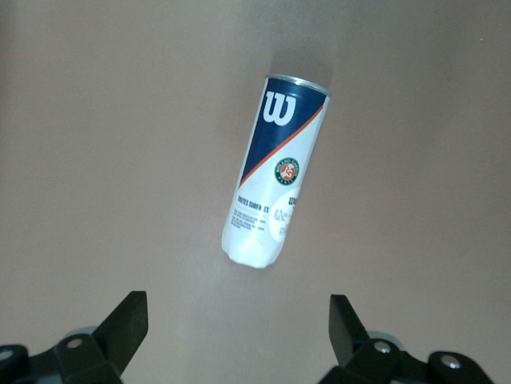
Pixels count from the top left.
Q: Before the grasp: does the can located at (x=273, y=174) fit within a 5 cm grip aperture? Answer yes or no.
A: no
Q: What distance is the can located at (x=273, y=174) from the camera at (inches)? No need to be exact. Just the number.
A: 13
